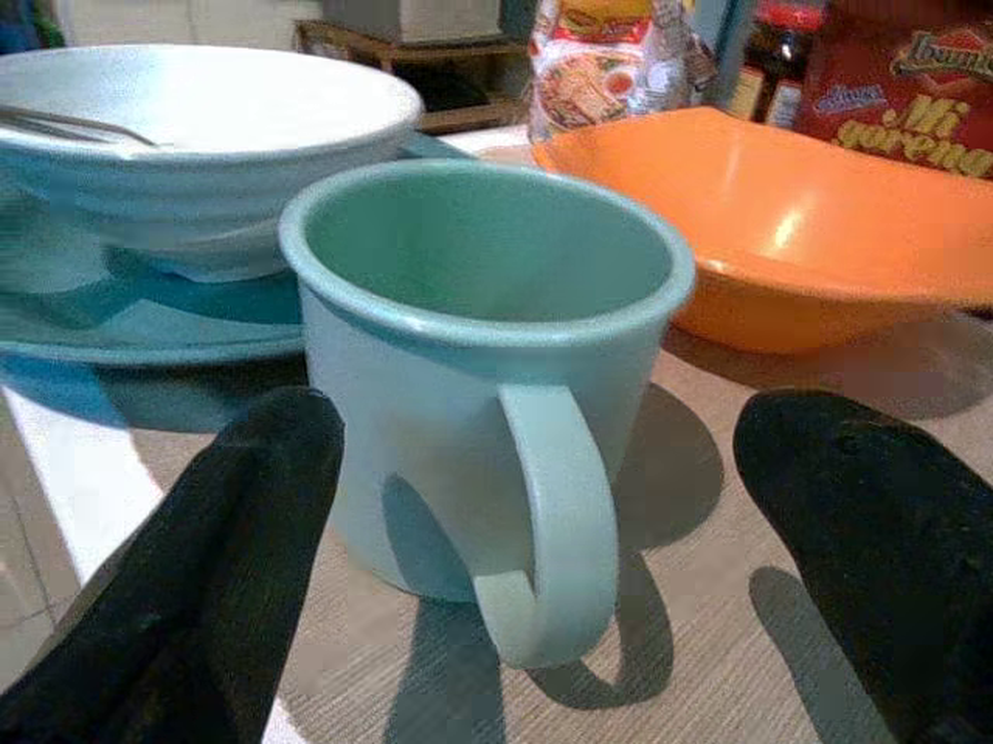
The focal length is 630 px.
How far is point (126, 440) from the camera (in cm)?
17.9
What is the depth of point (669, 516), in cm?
17.2
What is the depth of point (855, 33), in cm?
30.9
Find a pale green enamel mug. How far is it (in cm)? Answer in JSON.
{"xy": [483, 372], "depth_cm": 10.1}
